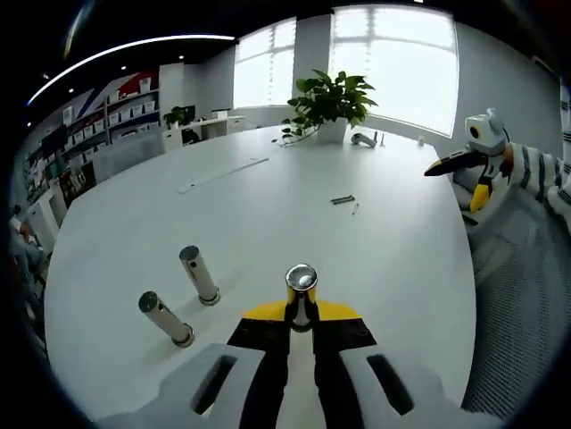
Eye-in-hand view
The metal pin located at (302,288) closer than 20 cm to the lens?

Yes

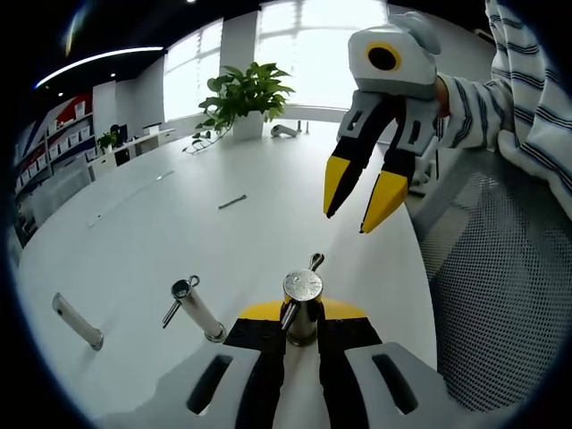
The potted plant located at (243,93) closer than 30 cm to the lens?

No

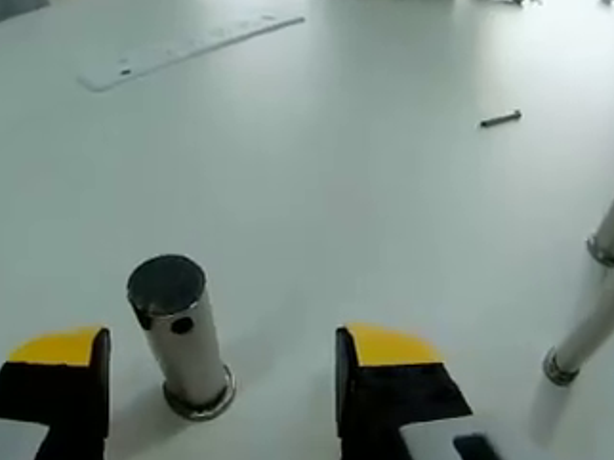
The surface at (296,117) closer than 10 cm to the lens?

No

